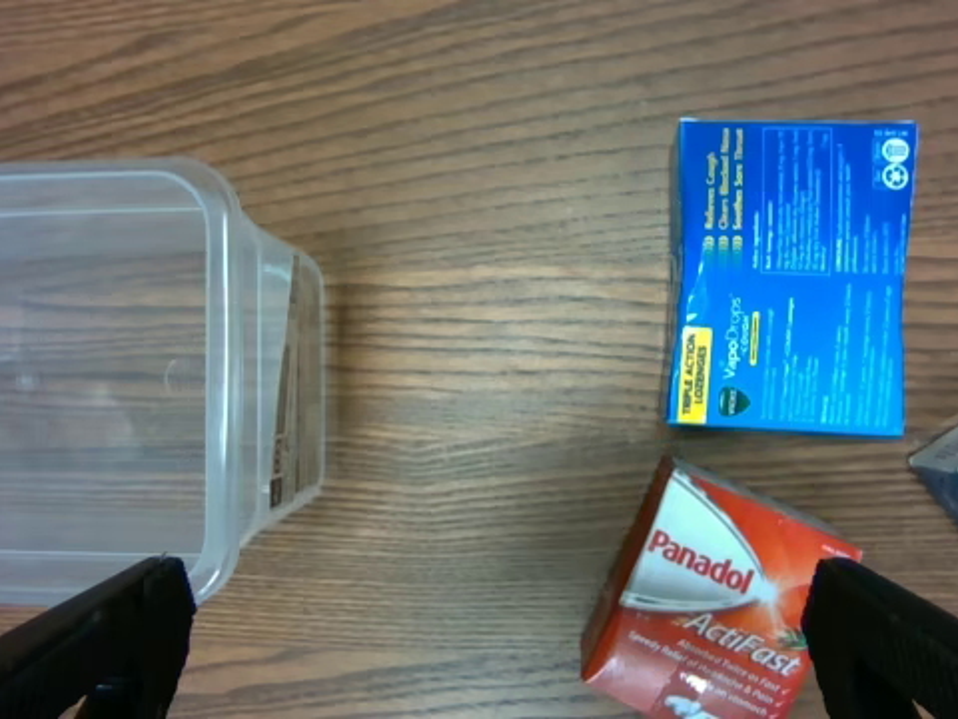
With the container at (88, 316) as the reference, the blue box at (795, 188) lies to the right in the picture.
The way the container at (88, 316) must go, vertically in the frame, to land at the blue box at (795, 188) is up.
